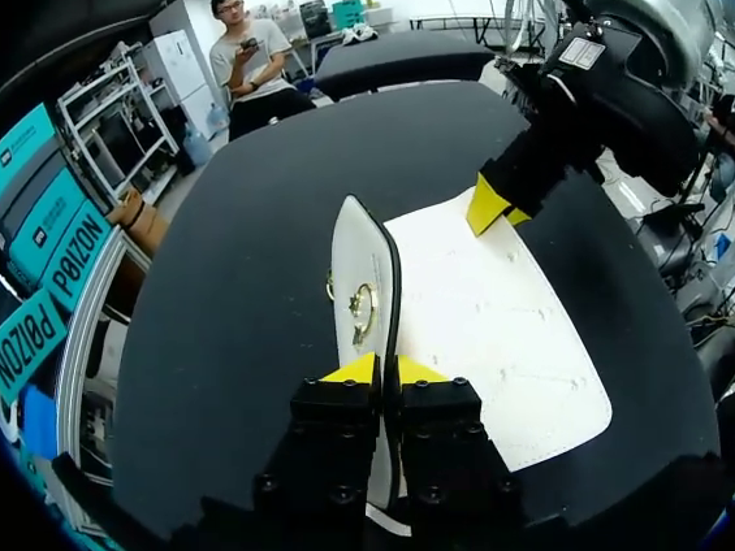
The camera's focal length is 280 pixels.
the spot at (295, 270) depth value: 27.8 centimetres
the spot at (219, 111) or the spot at (566, 364) in front: The spot at (566, 364)
the spot at (459, 385) distance from viewpoint: 8.7 centimetres
farther item, the spot at (418, 226) vs the spot at (327, 35): The spot at (327, 35)
3D dist the spot at (418, 226) to the spot at (566, 364): 14.4 centimetres
depth reading for the spot at (458, 48): 75.7 centimetres
